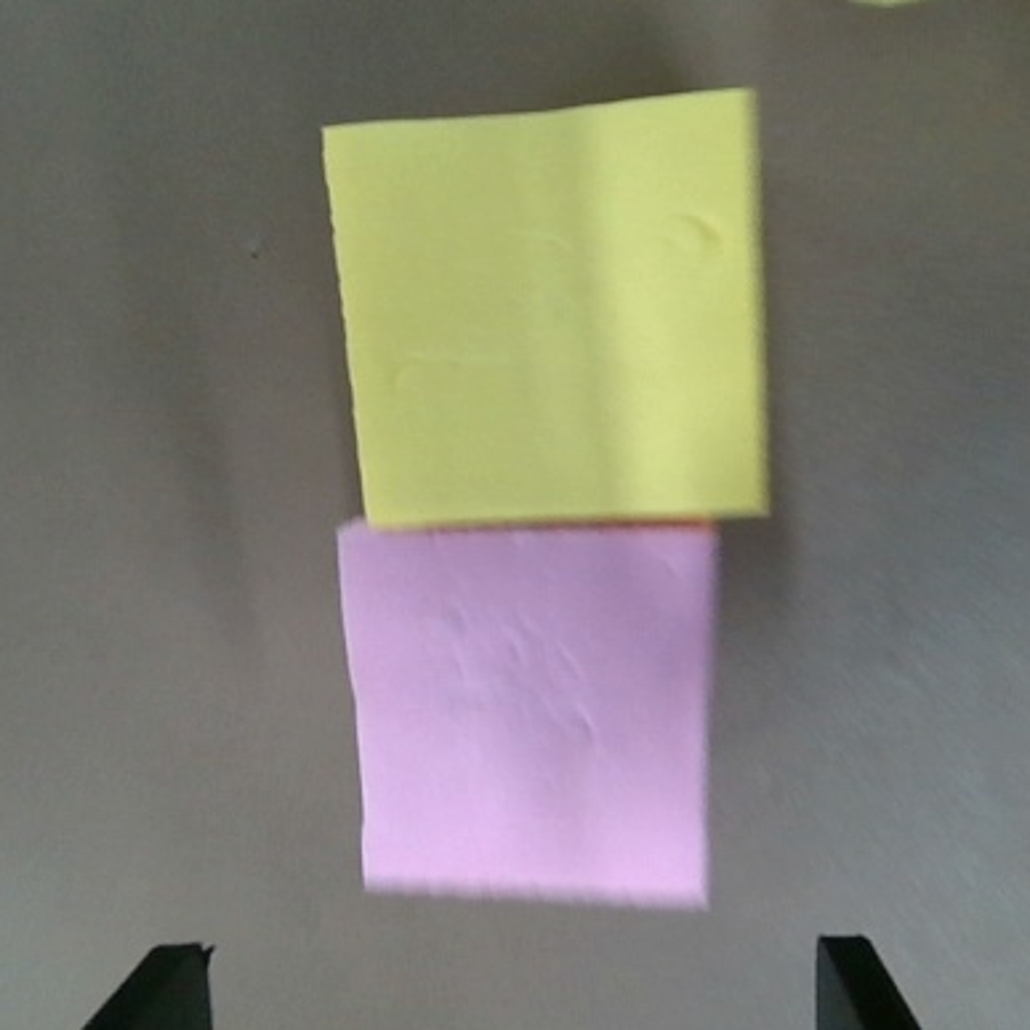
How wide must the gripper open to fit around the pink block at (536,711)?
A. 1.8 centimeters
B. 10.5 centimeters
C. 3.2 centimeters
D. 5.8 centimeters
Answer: D
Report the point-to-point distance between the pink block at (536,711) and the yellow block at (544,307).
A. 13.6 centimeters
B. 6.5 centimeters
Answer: B
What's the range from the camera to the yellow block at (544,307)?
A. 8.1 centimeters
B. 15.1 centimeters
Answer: B
